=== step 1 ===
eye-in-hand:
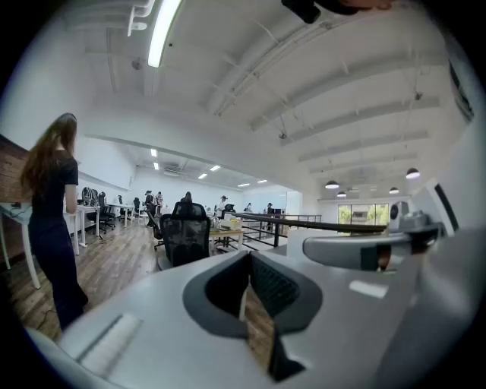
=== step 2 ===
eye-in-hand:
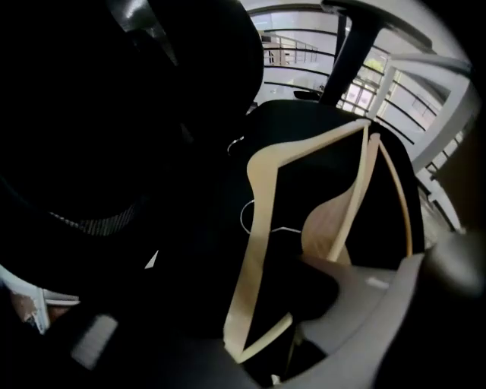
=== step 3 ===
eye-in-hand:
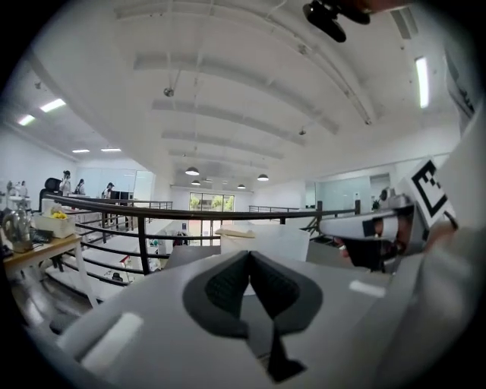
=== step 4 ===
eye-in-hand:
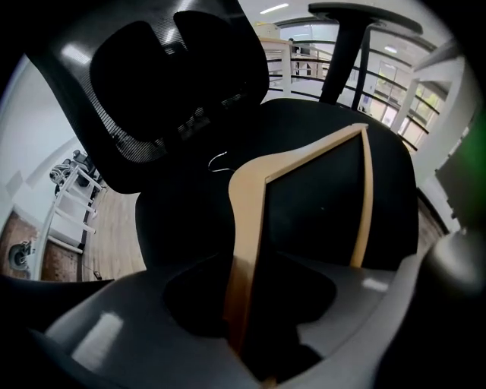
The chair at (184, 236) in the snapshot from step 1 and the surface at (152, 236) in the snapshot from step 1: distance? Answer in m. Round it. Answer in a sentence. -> The chair at (184, 236) in the snapshot from step 1 and the surface at (152, 236) in the snapshot from step 1 are 3.2 m apart.
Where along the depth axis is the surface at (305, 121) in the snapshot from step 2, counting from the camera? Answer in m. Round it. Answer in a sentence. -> The distance from the camera to the surface at (305, 121) in the snapshot from step 2 is 0.2 m.
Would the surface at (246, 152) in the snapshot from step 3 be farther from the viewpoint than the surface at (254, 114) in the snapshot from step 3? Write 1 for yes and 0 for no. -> 1
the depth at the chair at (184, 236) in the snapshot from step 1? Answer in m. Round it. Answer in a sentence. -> The chair at (184, 236) in the snapshot from step 1 lies at roughly 1.0 m from the camera.
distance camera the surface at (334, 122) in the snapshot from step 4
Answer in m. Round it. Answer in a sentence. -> The depth at the surface at (334, 122) in the snapshot from step 4 is 0.2 m.
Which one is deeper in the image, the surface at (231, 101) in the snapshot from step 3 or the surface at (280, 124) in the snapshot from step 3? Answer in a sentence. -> In terms of distance to the camera, between the surface at (280, 124) in the snapshot from step 3 and the surface at (231, 101) in the snapshot from step 3 the larger belongs to the surface at (280, 124) in the snapshot from step 3.
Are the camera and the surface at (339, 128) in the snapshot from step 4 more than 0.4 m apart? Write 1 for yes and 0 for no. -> 0
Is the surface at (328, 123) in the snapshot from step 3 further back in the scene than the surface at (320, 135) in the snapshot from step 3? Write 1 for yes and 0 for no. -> 0
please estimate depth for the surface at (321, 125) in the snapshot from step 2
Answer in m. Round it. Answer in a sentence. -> The range from the camera to the surface at (321, 125) in the snapshot from step 2 is 0.2 m.
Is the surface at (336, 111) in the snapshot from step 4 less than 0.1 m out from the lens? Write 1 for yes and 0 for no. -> 0
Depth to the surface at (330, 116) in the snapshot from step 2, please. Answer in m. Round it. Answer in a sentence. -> The surface at (330, 116) in the snapshot from step 2 lies at roughly 0.2 m from the camera.
